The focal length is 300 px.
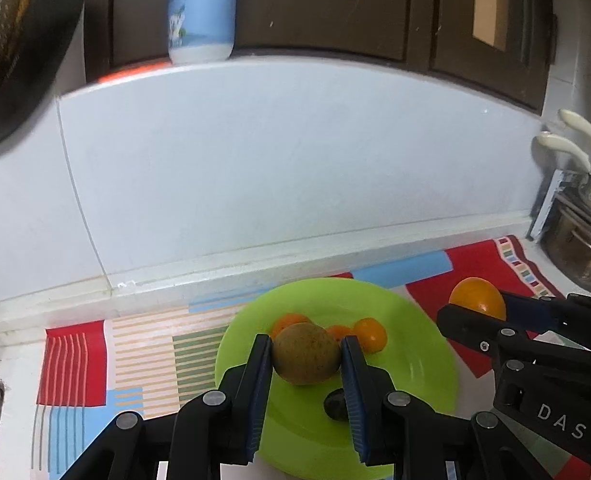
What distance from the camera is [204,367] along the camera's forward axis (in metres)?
0.248

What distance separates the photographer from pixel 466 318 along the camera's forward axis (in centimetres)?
12.1

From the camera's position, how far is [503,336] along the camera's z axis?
9.2cm

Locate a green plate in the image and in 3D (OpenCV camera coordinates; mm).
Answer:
(420, 360), at (119, 112, 246)

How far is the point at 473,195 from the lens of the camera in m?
0.382

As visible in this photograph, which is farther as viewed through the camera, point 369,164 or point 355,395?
point 369,164

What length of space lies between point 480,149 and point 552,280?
27.2 cm

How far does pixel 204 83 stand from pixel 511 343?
259mm

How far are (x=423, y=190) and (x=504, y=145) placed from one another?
17.5 cm

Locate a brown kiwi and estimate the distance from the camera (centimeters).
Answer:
(307, 353), 10.3 centimeters

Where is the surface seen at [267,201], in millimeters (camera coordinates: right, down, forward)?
(-28, -38, 287)

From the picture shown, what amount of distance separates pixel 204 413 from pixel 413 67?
16.12 inches

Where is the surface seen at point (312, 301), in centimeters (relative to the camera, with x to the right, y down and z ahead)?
(1.8, 6.5, 30.5)

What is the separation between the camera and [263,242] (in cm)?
31.2

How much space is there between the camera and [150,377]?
23.2 centimetres

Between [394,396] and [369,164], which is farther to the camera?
[369,164]

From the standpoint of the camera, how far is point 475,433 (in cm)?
5.4

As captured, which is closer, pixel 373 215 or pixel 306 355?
pixel 306 355

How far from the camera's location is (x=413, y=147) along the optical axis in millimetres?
305

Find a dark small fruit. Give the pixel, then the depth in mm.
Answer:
[334,405], 197 mm
